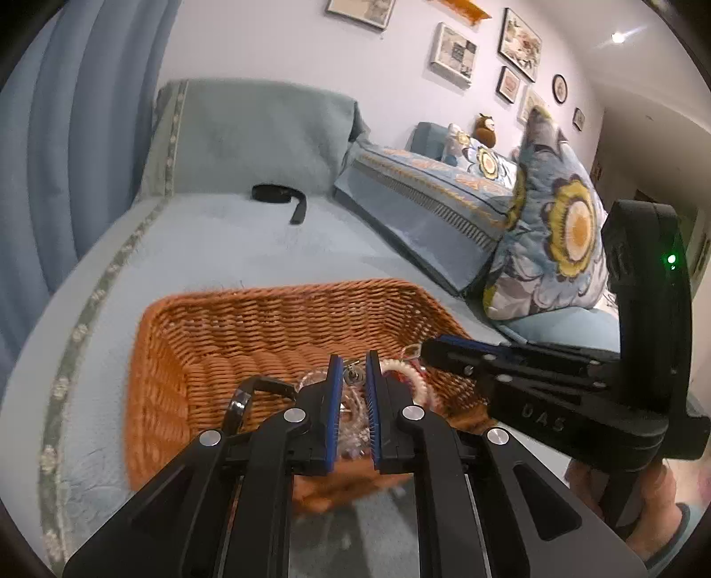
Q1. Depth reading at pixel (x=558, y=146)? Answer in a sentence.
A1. I'd estimate 11.9 in.

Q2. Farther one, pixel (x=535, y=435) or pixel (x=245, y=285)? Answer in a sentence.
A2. I'd go with pixel (x=245, y=285).

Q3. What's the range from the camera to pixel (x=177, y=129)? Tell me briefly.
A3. 26.2 in or so.

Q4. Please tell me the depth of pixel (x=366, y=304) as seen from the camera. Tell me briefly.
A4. 11.7 in from the camera.

